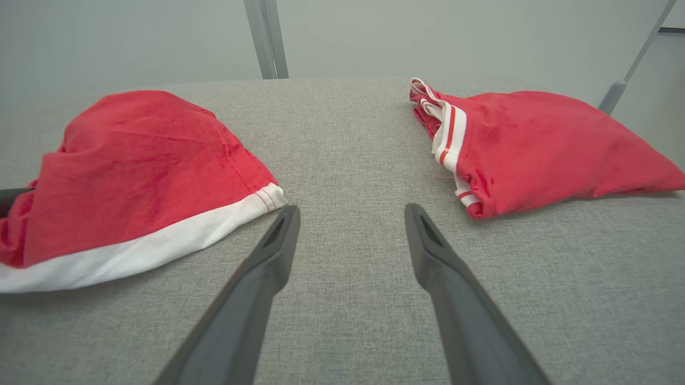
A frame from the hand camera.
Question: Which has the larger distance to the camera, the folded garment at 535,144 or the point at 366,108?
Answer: The point at 366,108.

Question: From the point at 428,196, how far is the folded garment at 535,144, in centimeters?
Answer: 9.7 cm.

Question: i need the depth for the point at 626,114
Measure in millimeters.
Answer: 783 mm.

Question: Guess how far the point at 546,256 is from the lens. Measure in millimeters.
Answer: 170 mm.

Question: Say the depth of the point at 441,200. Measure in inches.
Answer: 8.0 in.

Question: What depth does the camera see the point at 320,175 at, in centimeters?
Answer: 22.5 cm.

